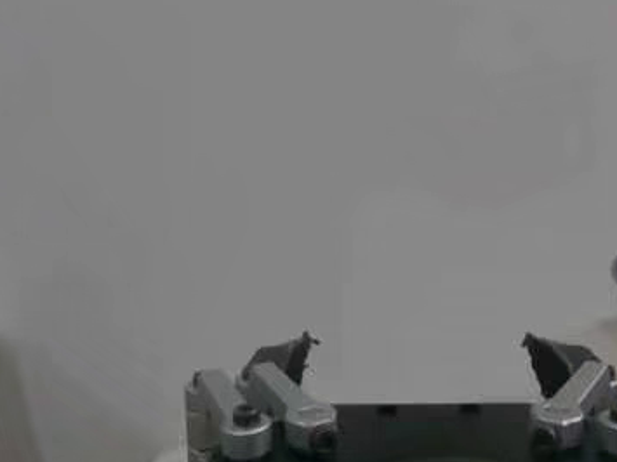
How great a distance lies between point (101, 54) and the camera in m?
0.64

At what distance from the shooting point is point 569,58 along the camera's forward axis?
0.58m

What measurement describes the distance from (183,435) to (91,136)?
0.36 m

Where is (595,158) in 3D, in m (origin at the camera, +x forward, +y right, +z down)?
(0.600, 0.320, -0.080)

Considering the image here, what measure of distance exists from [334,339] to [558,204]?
0.987 feet

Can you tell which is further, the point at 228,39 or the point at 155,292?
the point at 155,292

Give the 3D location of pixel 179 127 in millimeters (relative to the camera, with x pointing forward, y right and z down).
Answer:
(642, -137, -112)

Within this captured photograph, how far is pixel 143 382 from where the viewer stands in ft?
2.32

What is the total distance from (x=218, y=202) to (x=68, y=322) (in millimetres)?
226

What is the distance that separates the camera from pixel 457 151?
615 mm

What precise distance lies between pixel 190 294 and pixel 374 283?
21.0cm

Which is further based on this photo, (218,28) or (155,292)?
(155,292)

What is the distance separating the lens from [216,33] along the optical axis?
24.37 inches

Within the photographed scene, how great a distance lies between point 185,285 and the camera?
67.7cm

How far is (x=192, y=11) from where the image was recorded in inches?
24.29

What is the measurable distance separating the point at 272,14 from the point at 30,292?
41.5 centimetres

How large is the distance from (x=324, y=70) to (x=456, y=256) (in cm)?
25.3

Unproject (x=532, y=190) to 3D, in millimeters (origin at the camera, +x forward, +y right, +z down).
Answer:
(614, 252, -46)

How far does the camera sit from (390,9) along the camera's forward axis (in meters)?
0.59

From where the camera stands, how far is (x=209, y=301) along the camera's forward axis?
0.68m
